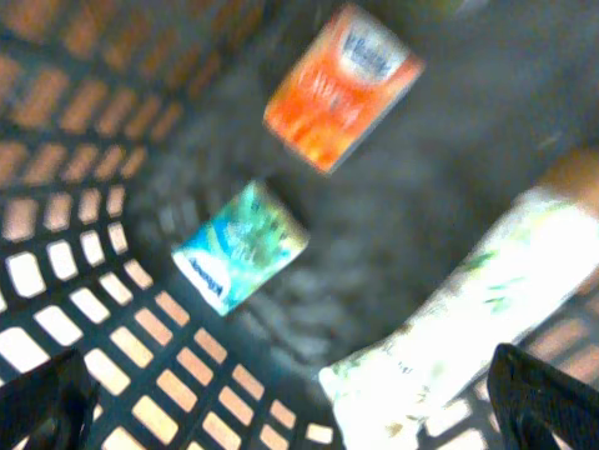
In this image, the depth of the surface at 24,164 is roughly 17.3 centimetres.
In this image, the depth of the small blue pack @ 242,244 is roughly 24.3 centimetres.
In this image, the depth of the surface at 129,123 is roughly 21.1 centimetres.
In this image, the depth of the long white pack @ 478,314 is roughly 21.1 centimetres.
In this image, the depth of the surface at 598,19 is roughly 21.5 centimetres.
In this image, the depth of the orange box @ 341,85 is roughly 22.0 centimetres.
